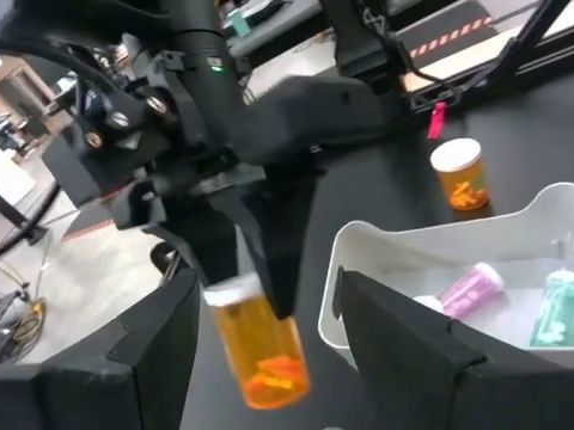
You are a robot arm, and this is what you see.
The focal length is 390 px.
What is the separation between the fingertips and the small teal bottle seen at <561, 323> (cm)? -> 29 centimetres
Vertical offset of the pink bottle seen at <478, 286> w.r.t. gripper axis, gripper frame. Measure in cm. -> Down by 11 centimetres
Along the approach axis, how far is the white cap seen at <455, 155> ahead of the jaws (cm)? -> 29 centimetres
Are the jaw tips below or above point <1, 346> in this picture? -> Above
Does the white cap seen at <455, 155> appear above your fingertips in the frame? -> Yes
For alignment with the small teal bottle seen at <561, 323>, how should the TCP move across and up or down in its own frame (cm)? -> Right by 23 centimetres and down by 11 centimetres
